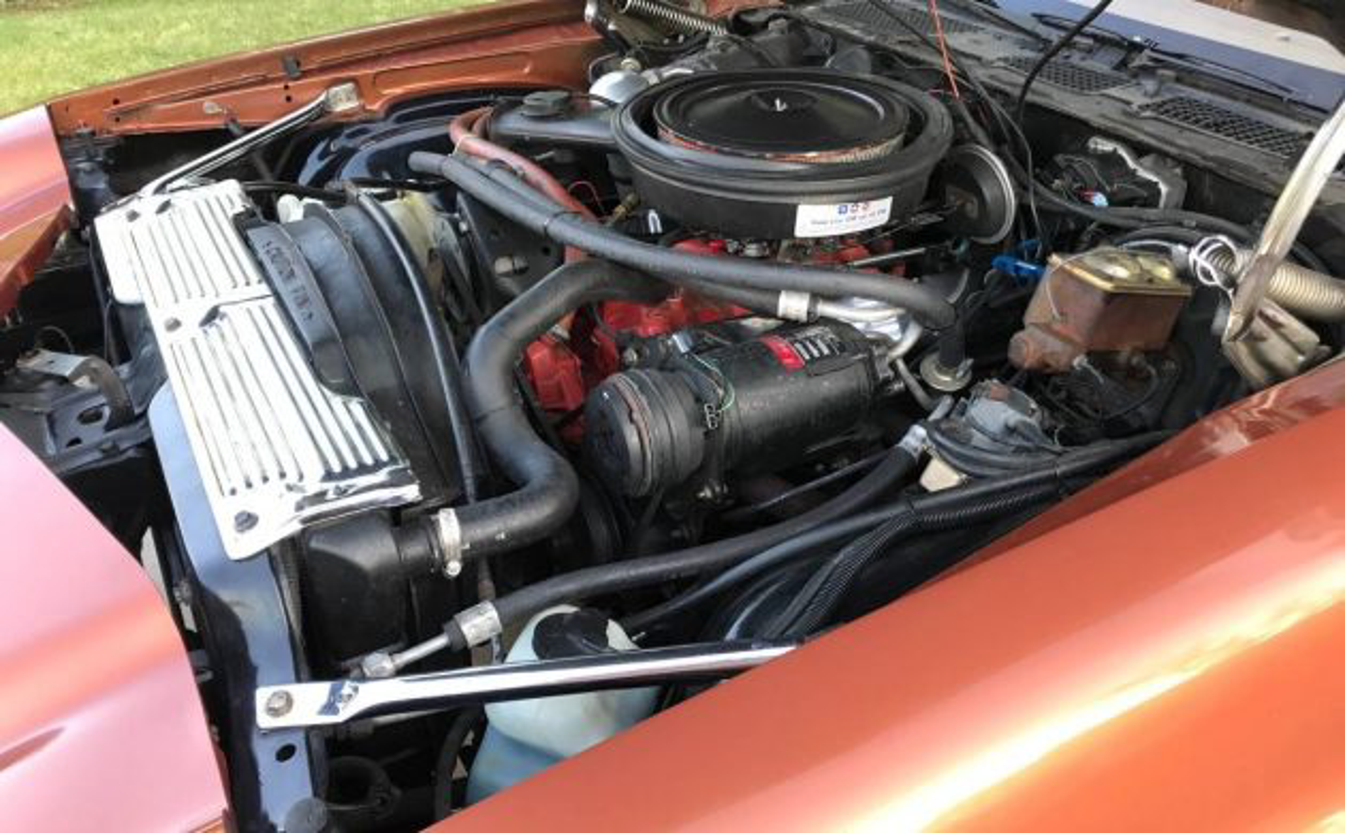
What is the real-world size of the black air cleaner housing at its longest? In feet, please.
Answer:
1.2
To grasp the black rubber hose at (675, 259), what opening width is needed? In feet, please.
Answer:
0.1
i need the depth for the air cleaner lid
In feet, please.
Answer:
5.9
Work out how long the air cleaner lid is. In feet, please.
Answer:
1.0
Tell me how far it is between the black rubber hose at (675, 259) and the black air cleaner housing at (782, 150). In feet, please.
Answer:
0.6
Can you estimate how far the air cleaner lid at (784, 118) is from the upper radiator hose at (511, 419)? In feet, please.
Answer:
1.6
